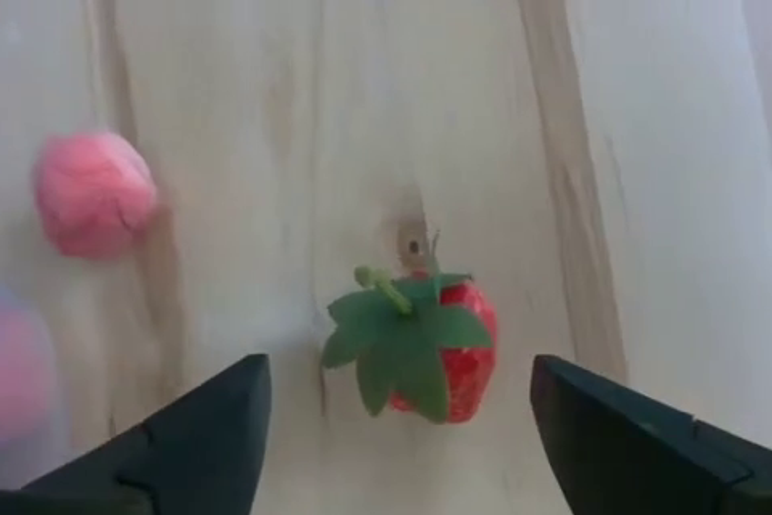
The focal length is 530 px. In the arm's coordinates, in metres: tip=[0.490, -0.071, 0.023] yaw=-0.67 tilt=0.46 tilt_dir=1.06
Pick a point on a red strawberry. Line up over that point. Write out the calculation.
Red strawberry: pixel (420, 348)
Spot straight below the gripper: (416, 378)
Error right in the picture ≈ 0.000 m
Error up in the picture ≈ 0.006 m
Picture right, in the arm's axes = (cos(yaw), sin(yaw)) = (cos(-0.67), sin(-0.67)) = (0.784, -0.621)
Picture up, in the arm's axes = (-sin(yaw), cos(yaw)) = (0.621, 0.784)
Move = error right × picture right + error up × picture up = 0.000 × (0.784, -0.621) + 0.006 × (0.621, 0.784) = (0.004, 0.005) m
Goal = tip + move = (0.490, -0.071) + (0.004, 0.005) = (0.494, -0.066) m
Distance to move = √(0.004² + 0.005²) = 0.006 m
Already lined up (within 0.02 m)? 0.006 < 0.02, so yes
